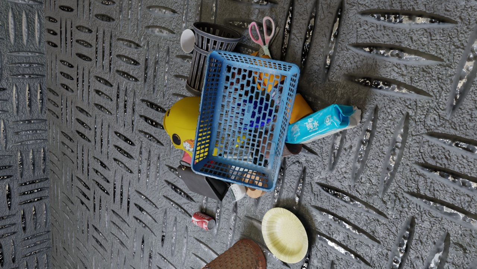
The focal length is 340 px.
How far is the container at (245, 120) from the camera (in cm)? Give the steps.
Edges: (256, 56), (233, 183)
Physical size across the view ≈ 36.8 cm
Apparent size = sqrt((256 - 233)^2 + (183 - 56)^2) = 129 px
Distance from the camera = focal length * physical size / apparent size = 340 * 36.8 / 129 = 97.0 cm
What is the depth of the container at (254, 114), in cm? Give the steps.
Edges: (235, 112), (273, 112)
Physical size across the view ≈ 12.5 cm
Apparent size = 273 - 235 = 38 px
Distance from the camera = focal length * physical size / apparent size = 340 * 12.5 / 38 = 111.8 cm
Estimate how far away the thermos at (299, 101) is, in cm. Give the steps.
Edges: (258, 51), (298, 120)
Physical size across the view ≈ 24.2 cm
Apparent size = sqrt((298 - 258)^2 + (120 - 51)^2) = 80 px
Distance from the camera = focal length * physical size / apparent size = 340 * 24.2 / 80 = 102.8 cm
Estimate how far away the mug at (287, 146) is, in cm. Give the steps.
Edges: (268, 142), (299, 152)
Physical size across the view ≈ 10.4 cm
Apparent size = sqrt((299 - 268)^2 + (152 - 142)^2) = 33 px
Distance from the camera = focal length * physical size / apparent size = 340 * 10.4 / 33 = 107.2 cm
